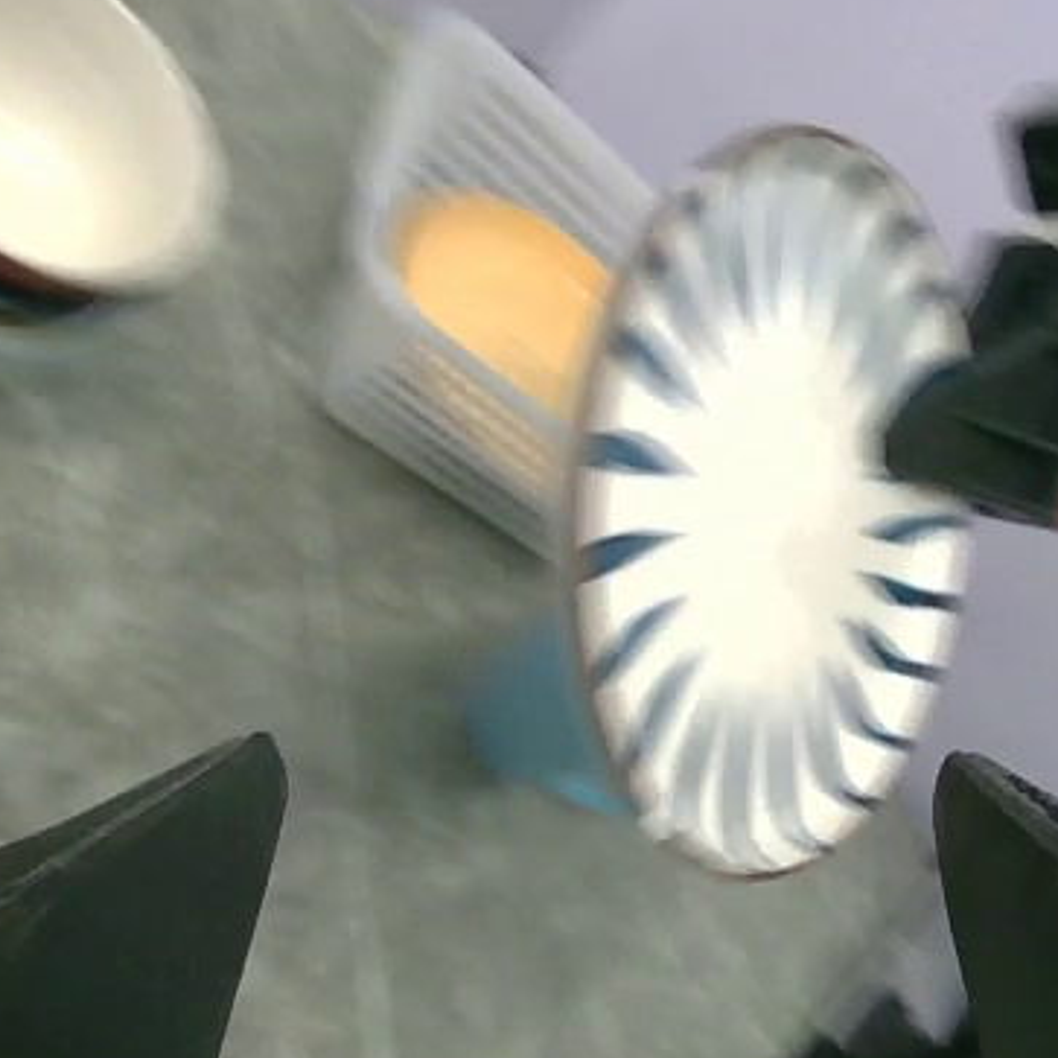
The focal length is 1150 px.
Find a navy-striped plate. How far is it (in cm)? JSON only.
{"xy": [765, 593], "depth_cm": 33.0}
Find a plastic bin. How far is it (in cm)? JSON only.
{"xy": [467, 120], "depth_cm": 64.8}
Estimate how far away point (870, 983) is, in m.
0.706
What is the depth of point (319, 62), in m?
0.683
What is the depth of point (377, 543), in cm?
55.1
